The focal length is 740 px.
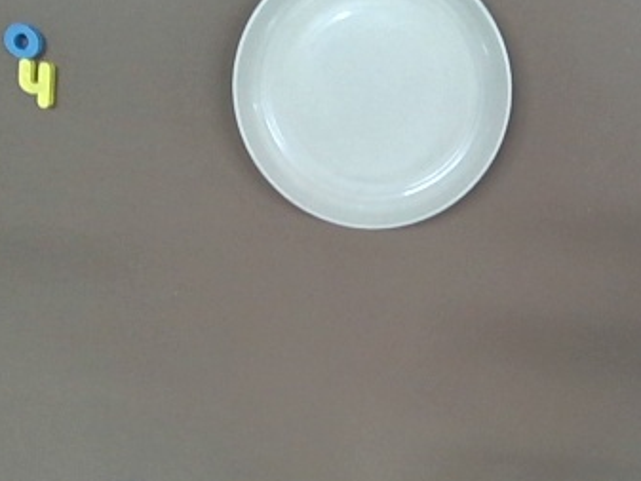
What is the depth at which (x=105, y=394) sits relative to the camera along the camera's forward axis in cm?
65.8

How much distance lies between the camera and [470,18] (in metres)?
0.508

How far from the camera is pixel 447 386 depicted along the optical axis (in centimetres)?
61.6

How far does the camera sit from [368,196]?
1.854 feet

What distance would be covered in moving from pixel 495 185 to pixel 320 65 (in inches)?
6.30

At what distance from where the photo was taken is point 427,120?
1.789 feet

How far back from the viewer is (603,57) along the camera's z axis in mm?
520

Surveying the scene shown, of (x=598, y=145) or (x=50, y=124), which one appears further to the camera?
(x=50, y=124)

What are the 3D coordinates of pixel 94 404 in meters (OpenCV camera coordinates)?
(-0.193, 0.141, 0.662)

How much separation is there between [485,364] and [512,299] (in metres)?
0.062

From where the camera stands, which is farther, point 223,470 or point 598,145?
point 223,470

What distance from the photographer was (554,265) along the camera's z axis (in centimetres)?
57.2

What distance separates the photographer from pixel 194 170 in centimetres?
58.5

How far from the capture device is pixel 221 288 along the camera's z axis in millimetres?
614

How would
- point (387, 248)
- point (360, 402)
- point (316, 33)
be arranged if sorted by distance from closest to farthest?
point (316, 33)
point (387, 248)
point (360, 402)

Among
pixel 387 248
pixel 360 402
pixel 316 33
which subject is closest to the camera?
pixel 316 33

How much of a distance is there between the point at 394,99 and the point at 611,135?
16.7cm

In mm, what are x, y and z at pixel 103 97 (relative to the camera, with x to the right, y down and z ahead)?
(-161, -108, 577)

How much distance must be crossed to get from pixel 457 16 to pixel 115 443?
0.465 m

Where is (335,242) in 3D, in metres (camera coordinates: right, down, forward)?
(0.013, 0.001, 0.589)

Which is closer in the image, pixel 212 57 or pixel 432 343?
pixel 212 57

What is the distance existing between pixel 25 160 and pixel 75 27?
0.112m

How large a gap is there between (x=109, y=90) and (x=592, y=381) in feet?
1.479
